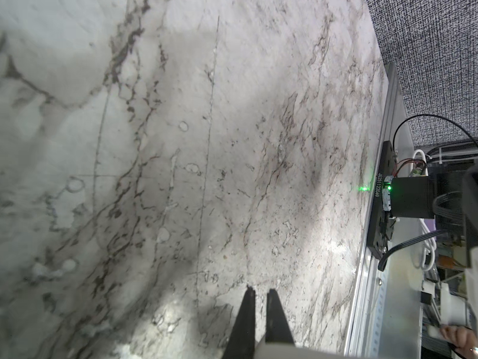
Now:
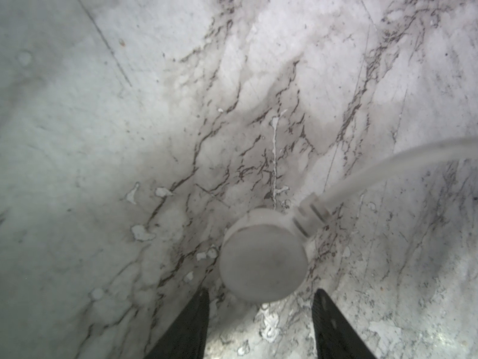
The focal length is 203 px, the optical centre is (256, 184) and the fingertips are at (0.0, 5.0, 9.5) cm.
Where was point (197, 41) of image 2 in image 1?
out of view
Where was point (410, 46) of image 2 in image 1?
out of view
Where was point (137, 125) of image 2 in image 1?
out of view
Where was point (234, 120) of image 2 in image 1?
out of view
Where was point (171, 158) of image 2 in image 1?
out of view
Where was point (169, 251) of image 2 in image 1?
out of view
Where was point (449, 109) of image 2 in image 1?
[277, 46]
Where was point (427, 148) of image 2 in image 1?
[258, 91]
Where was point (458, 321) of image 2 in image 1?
[312, 251]
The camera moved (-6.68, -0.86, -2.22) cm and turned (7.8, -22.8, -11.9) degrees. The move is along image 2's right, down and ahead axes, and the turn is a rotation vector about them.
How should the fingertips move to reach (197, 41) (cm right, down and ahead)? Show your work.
Match in image 1: out of view, so can't triangulate
Depth by eye ≈ 9.5 cm
Right of the camera ≈ -2.8 cm
Down from the camera ≈ -6.3 cm
Offset = (right, down, depth) - fingertips = (-2.8, -6.3, 9.5) - (0.0, 5.0, 9.5) = (-2.8, -11.3, 0.0) cm
Between the fingers? no
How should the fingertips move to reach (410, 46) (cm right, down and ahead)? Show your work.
Match in image 1: out of view, so can't triangulate
Depth by eye ≈ 15.5 cm
Right of the camera ≈ 11.8 cm
Down from the camera ≈ -9.9 cm
Offset = (right, down, depth) - fingertips = (11.8, -9.9, 15.5) - (0.0, 5.0, 9.5) = (11.8, -14.9, 6.0) cm
Between the fingers? no
